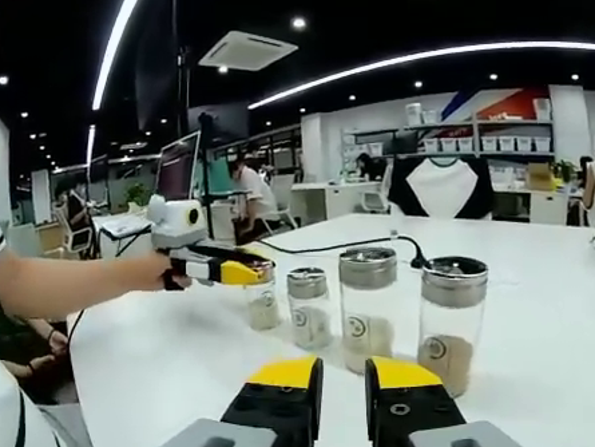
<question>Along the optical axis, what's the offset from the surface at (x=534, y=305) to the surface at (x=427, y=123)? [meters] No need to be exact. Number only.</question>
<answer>4.4</answer>
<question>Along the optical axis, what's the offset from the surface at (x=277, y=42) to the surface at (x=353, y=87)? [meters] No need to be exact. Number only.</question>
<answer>2.5</answer>
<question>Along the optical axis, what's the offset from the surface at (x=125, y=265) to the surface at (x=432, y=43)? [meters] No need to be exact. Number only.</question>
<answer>2.8</answer>
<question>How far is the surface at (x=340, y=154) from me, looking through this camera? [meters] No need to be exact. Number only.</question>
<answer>5.8</answer>
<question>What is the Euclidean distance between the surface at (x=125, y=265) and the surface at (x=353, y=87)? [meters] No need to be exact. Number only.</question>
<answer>5.8</answer>
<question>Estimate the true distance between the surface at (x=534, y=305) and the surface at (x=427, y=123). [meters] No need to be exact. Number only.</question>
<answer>5.2</answer>
